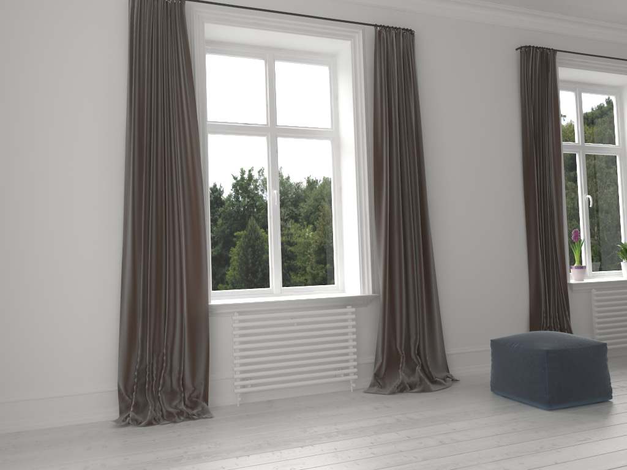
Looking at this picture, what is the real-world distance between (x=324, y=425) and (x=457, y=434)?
736 millimetres

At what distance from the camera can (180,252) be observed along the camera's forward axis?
11.2 ft

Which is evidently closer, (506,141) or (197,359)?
(197,359)

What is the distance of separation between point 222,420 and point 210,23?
2639 mm

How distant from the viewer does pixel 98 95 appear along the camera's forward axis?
345 centimetres

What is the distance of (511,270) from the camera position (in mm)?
4519

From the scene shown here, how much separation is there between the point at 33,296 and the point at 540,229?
151 inches

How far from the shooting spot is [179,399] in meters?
3.35

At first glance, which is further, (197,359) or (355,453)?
(197,359)

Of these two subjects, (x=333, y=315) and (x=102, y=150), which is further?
(x=333, y=315)

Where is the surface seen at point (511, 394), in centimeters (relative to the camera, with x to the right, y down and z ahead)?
(126, 101, 345)

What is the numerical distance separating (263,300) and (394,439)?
1.32 meters

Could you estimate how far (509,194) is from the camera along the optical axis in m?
4.56

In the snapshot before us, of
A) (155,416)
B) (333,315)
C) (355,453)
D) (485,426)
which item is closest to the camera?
(355,453)

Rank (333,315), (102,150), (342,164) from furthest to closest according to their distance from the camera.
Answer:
(342,164) > (333,315) > (102,150)

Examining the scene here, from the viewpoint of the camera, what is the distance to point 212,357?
3612mm

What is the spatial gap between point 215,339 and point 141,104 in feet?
5.25

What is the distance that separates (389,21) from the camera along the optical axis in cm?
424

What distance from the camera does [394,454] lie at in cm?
260

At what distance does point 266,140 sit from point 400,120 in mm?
1035

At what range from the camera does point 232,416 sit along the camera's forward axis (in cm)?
334

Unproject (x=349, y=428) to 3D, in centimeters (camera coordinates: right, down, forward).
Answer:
(20, 108, 303)

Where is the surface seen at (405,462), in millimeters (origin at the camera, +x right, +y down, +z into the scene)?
(419, 1044, 2484)
